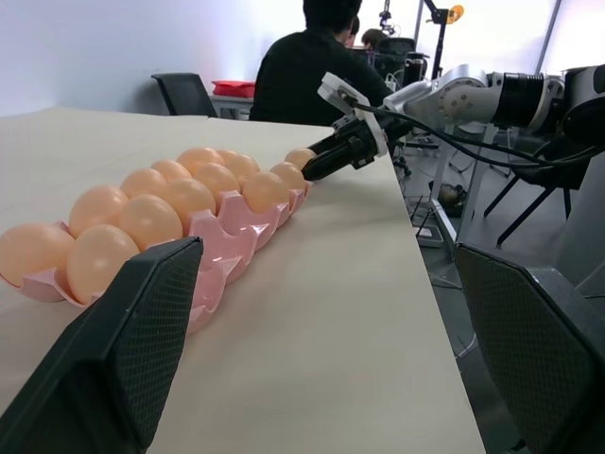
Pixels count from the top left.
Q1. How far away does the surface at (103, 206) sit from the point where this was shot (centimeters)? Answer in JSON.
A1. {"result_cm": 23.9}

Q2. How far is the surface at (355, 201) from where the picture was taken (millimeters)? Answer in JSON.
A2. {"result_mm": 413}

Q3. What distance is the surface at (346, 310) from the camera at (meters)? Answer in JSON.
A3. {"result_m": 0.245}

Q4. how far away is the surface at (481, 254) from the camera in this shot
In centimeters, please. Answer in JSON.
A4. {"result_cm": 8.9}

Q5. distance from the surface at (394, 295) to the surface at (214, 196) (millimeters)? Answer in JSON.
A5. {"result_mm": 151}

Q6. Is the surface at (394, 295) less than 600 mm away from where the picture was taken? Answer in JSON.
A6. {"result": true}

